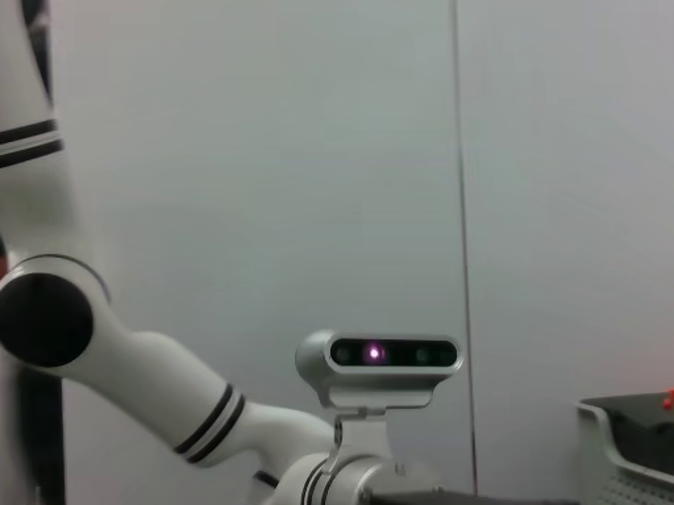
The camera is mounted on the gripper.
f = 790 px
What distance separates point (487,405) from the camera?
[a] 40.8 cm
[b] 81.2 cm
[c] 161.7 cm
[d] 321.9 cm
[b]
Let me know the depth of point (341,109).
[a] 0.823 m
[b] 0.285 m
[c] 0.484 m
[a]
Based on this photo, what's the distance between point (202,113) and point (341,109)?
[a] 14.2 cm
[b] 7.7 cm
[a]
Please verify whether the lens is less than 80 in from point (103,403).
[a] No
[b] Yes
[b]
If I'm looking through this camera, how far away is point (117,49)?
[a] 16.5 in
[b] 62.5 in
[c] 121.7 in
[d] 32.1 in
[d]
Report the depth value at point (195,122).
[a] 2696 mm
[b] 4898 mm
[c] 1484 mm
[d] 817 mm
[d]
